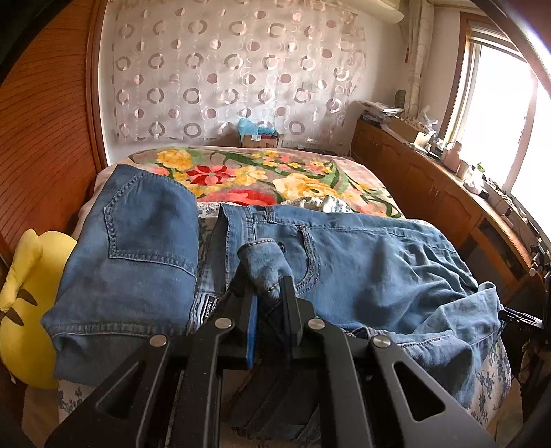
I'm checking: pixel (320, 163) further than 2800 millimetres from the camera? Format: JSON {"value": false}
In this picture, how far from the camera is pixel (378, 112)? In millimeters, please. No need to be exact. Format: JSON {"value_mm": 1441}
Estimate, in the real 3D scene, the distance from pixel (163, 99) to pixel (365, 291). In millimeters, please. No need to be exact. Format: JSON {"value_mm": 1806}
Depth to pixel (194, 371), please. In millimeters, please. No need to be exact. Format: JSON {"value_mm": 51}
